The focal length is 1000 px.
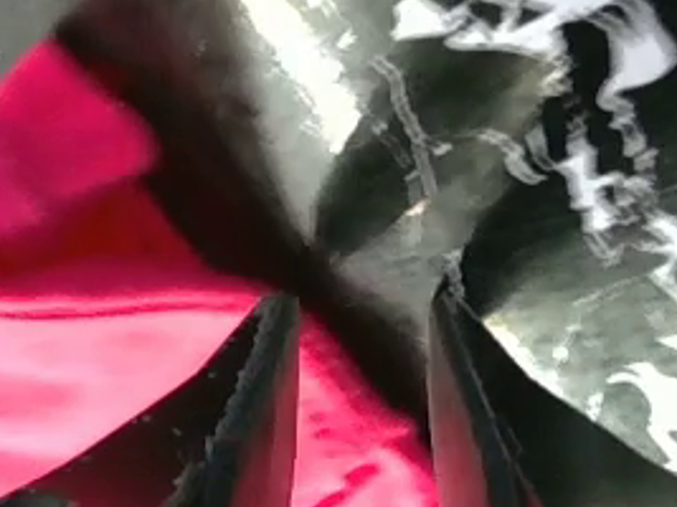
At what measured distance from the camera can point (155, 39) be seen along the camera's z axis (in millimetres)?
132

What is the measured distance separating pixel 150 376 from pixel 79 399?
0.048 ft

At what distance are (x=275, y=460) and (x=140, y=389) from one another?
5.5cm

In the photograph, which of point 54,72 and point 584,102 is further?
point 54,72

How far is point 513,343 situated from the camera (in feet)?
0.491

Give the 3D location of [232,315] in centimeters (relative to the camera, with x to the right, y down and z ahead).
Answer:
(-1.6, 0.9, 14.9)

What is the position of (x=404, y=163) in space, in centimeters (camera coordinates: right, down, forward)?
(0.9, -1.2, 13.1)

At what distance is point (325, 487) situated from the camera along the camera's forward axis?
0.176 meters

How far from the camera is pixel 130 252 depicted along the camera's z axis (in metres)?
0.152

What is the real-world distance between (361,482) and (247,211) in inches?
2.16

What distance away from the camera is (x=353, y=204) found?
5.54 inches

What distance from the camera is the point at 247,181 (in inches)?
5.74

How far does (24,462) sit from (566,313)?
9.9cm

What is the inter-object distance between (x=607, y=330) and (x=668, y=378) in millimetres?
12

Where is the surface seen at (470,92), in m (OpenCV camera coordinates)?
(0.016, -0.019, 0.119)

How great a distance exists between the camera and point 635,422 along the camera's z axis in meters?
0.152

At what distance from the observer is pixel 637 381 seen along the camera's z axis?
5.73 inches

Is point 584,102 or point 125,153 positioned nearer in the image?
point 584,102

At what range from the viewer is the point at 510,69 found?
11.4 centimetres

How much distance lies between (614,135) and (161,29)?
0.197 ft
